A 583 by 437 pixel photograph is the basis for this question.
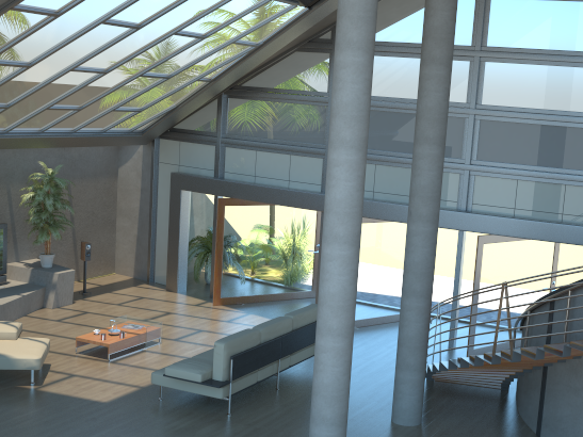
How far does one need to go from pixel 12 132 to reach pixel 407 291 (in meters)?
7.18

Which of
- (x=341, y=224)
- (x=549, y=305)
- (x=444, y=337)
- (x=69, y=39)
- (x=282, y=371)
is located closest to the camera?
(x=341, y=224)

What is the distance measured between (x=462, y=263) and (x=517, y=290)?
1.07 m

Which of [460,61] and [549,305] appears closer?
[549,305]

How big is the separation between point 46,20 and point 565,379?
7382mm

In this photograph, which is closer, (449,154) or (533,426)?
(533,426)

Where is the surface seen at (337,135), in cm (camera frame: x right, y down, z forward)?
(44, -78, 903)

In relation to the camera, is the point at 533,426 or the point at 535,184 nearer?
the point at 533,426

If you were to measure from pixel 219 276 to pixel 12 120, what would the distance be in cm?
464

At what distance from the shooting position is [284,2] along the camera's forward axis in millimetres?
13803

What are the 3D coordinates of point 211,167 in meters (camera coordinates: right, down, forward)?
(-1.47, -0.94, 17.85)

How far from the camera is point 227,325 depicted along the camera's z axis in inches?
629

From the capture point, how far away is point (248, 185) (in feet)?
55.6

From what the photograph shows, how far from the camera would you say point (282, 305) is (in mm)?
17722

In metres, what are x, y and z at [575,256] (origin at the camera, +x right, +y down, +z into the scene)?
(7.90, 1.05, 25.80)

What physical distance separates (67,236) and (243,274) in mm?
3508

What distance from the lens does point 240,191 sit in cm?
1706

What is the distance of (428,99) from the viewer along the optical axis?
11.0 meters

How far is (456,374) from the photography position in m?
12.0

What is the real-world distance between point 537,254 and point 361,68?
25.4ft

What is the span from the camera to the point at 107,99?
50.4 feet

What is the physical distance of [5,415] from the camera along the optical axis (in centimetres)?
1128

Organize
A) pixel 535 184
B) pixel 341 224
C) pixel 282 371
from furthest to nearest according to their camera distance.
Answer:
1. pixel 535 184
2. pixel 282 371
3. pixel 341 224
